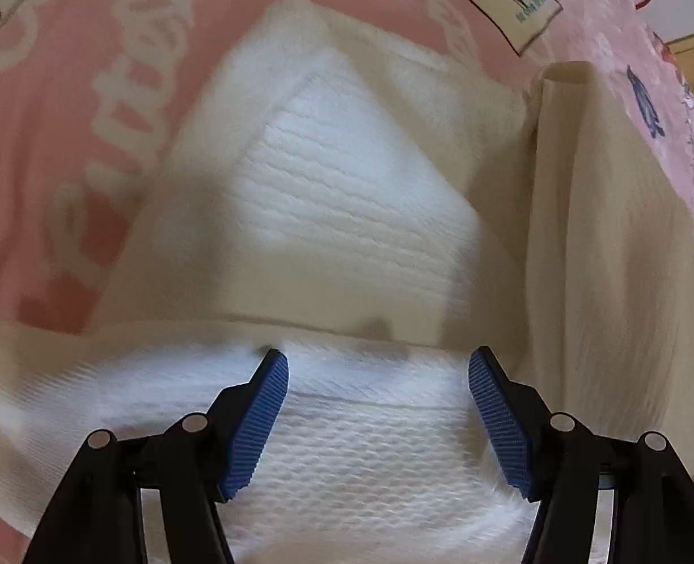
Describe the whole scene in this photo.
A cream-white textured piece of fabric, which looks like a garment, lies partly folded on a pink patterned cloth with pale lettering. Two black gripper fingers with bluish ribbed pads reach in from the bottom edge. A small pale patch with printing and a bit of a wooden surface show near the top right.
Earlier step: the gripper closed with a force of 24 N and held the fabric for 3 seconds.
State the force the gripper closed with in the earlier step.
24 N
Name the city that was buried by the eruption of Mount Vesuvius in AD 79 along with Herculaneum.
Pompeii
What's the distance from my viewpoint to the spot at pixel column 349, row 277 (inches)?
5.6 inches
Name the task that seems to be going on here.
Folding or straightening a garment
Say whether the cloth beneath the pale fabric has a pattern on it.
Yes, it has a pattern on it.
